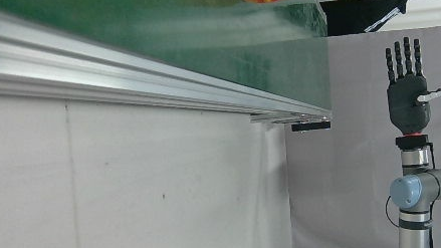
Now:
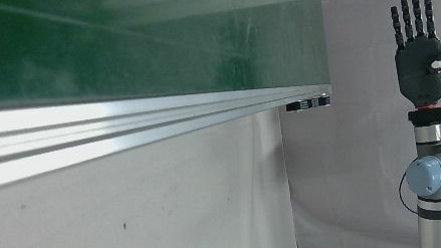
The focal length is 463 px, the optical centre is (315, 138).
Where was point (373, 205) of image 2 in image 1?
[364, 224]
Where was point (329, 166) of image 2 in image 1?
[327, 186]
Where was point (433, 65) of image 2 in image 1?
[419, 99]
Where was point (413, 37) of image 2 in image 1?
[403, 75]
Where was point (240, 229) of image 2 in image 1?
[245, 226]
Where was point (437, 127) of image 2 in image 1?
[420, 152]
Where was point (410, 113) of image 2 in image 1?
[397, 139]
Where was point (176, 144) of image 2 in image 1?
[202, 143]
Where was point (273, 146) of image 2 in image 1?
[278, 163]
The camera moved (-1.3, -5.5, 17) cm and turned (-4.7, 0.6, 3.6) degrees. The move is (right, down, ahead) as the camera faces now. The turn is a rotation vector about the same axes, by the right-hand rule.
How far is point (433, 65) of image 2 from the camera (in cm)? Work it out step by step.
Match in image 1: (419, 99)
Lens distortion: small
Corrected for the turn = (419, 99) rotated by (4.7, -0.6, -3.6) degrees = (411, 54)
Disparity in x = 411 - 433 = -22 px
Pixels from centre = 411 - 315 = 96 px
Depth = (focal length × move right - pixels from centre × move ahead) / disparity = (463 × (-1.3) - 96 × 17) / (-22) = (-601.9 - 1632) / (-22) = -2233.9 / (-22) = 101.5 cm
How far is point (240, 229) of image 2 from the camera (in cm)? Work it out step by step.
Match in image 1: (245, 226)
Lens distortion: small
Corrected for the turn = (245, 226) rotated by (4.7, -0.6, -3.6) degrees = (245, 192)
Disparity in y = 192 - 229 = -37 px
Pixels from centre = 192 - 138 = 54 px
Depth = (focal length × move down - pixels from centre × move ahead) / disparity = (463 × (-5.5) - 54 × 17) / (-37) = (-2546.5 - 918) / (-37) = -3464.5 / (-37) = 93.6 cm
